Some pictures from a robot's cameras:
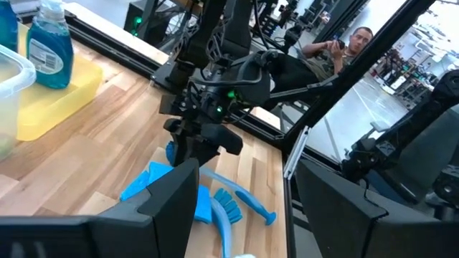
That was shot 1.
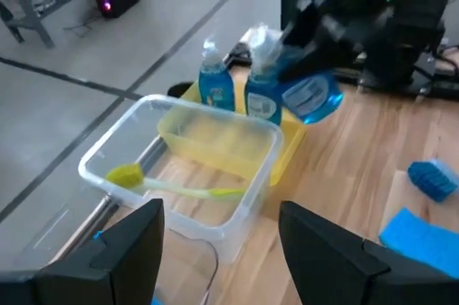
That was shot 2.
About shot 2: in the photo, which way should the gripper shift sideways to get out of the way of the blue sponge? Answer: left
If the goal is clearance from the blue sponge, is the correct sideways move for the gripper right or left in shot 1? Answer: right
